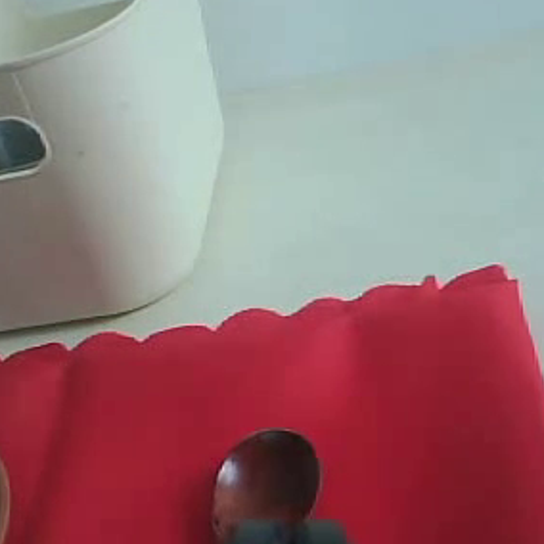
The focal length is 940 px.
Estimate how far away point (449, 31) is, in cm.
66.1
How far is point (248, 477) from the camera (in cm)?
35.8
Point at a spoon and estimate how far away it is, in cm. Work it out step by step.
Position in the image: (271, 472)
Edge pixels: (213, 497), (319, 464)
Apparent size = sqrt((319 - 213)^2 + (497 - 464)^2) = 111 px
Real size: about 4.2 cm
Distance from the camera = focal length * real size / apparent size = 940 * 4.2 / 111 = 35.6 cm
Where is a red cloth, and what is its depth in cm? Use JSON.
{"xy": [414, 389], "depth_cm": 38.2}
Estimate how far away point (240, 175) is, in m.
0.584
